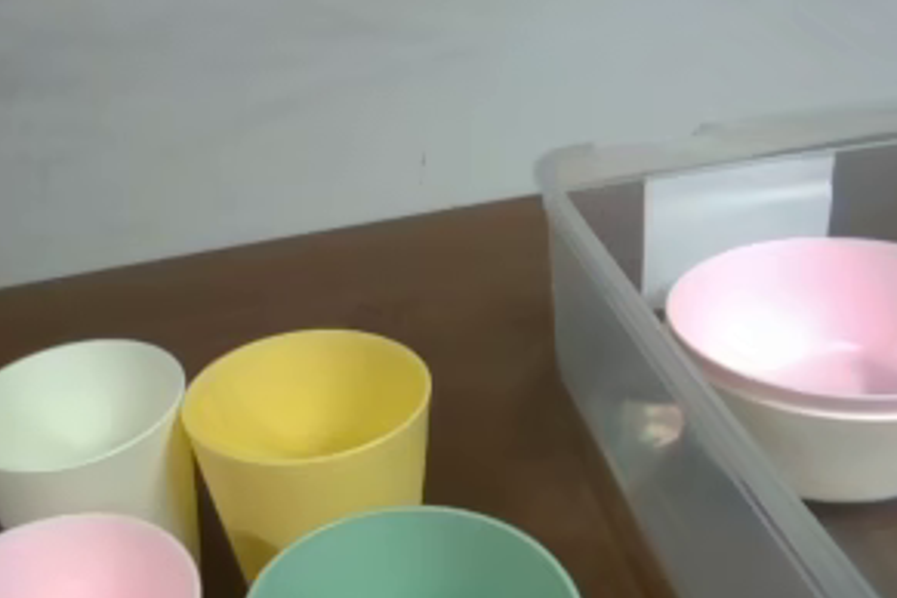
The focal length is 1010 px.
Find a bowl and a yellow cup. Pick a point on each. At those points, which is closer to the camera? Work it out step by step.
Bowl: at (852, 325), depth ≈ 39.6 cm
Yellow cup: at (312, 399), depth ≈ 34.6 cm
Depths: 34.6 < 39.6
Closer: yellow cup
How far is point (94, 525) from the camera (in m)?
0.269
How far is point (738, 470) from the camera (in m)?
0.243
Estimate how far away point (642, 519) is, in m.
0.359
